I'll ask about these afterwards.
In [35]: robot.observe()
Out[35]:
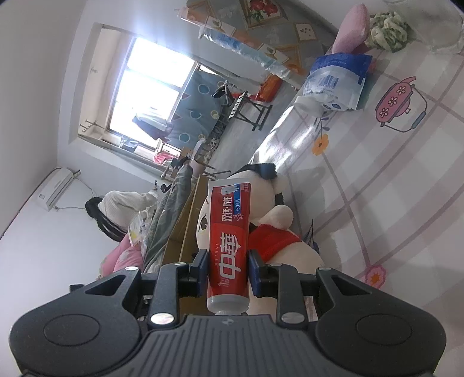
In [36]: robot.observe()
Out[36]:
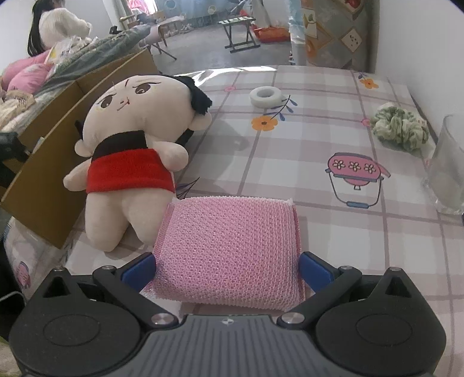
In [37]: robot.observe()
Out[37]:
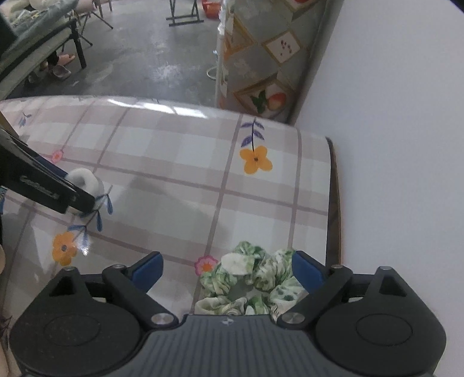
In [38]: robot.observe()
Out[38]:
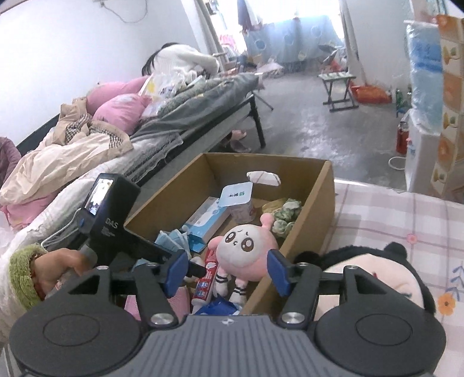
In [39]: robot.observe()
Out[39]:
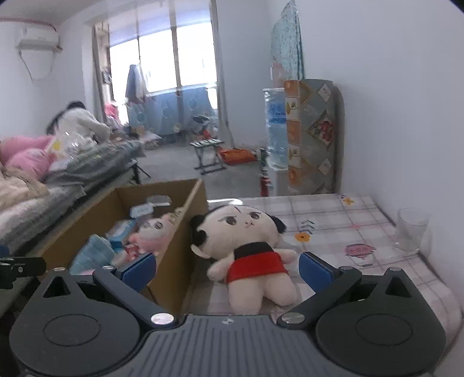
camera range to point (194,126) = 365 centimetres.
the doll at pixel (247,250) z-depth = 32 centimetres.
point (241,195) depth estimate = 171 centimetres.
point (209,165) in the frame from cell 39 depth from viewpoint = 241 centimetres.
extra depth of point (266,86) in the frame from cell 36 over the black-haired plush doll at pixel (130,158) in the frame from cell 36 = 14 centimetres.
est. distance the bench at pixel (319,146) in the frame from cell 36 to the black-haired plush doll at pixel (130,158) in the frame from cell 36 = 20 centimetres.
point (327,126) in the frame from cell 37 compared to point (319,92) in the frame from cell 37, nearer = Point (327,126) in the frame from cell 37.
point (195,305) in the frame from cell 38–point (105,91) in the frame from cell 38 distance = 119 centimetres.
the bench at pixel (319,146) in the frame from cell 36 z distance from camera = 24 centimetres.
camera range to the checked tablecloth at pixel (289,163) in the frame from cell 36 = 23 centimetres.
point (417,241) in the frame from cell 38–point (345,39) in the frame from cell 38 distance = 242 centimetres.
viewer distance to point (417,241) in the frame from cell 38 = 25 centimetres.
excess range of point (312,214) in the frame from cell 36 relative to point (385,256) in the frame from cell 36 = 4 centimetres.
